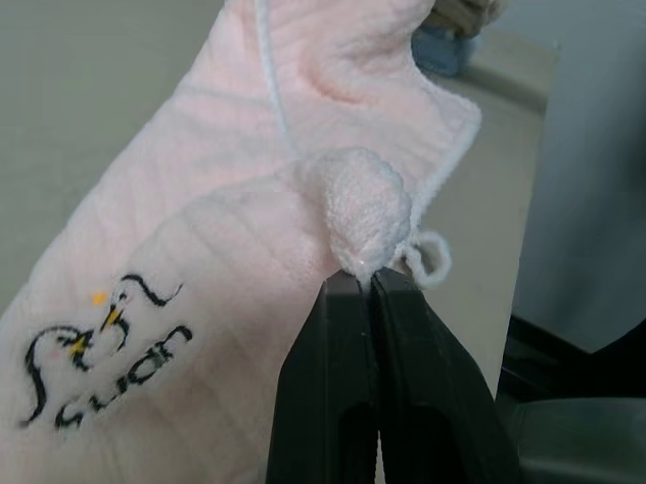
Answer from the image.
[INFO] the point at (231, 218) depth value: 13.6 centimetres.
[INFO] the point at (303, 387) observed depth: 6.3 centimetres.
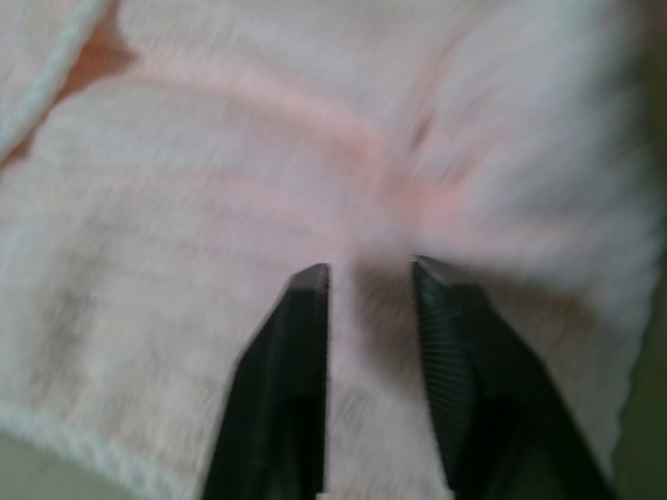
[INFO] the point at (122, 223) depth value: 13.8 centimetres.
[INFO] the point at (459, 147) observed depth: 10.2 centimetres.
